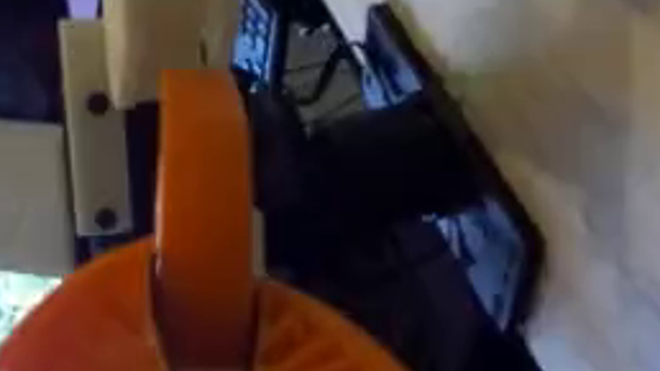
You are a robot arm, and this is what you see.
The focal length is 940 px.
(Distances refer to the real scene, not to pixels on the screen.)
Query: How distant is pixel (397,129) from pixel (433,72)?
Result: The straight-line distance between pixel (433,72) and pixel (397,129) is 0.045 m.
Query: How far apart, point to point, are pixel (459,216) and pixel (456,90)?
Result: The distance separating pixel (459,216) and pixel (456,90) is roughly 0.065 m.
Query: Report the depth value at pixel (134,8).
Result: From the viewpoint of this photo, pixel (134,8) is 0.294 m away.
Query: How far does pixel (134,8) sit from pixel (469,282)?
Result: A string stretched from pixel (469,282) to pixel (134,8) would measure 0.270 m.
